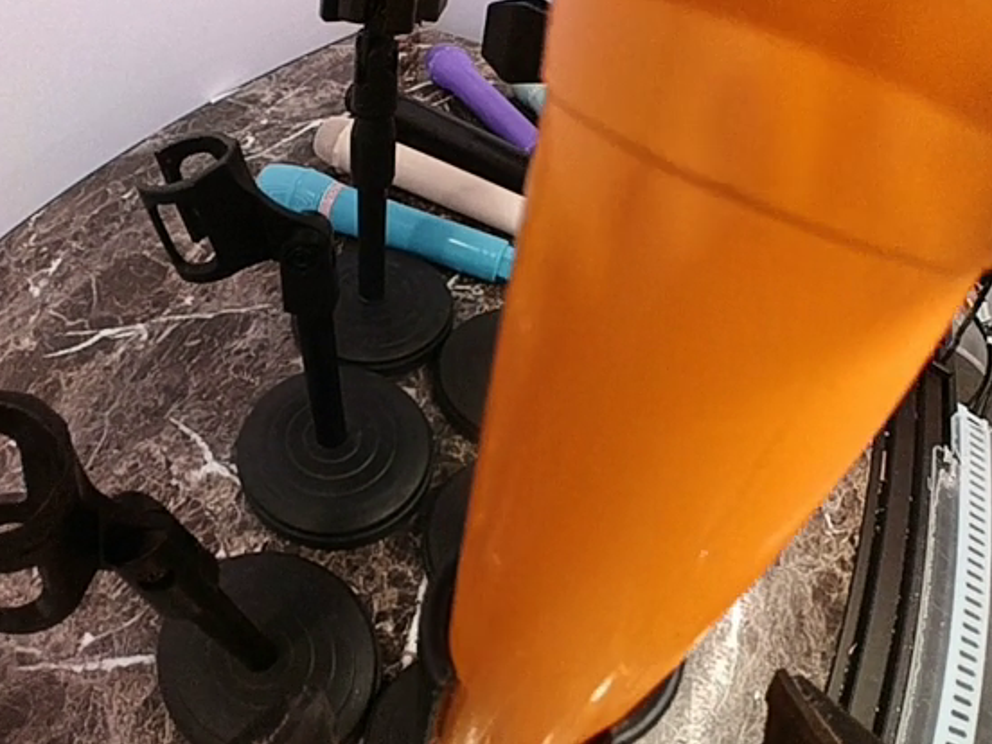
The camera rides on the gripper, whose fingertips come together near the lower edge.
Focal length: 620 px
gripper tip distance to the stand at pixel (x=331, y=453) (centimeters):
24.8
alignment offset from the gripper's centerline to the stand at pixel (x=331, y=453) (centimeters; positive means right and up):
(-11.1, -6.9)
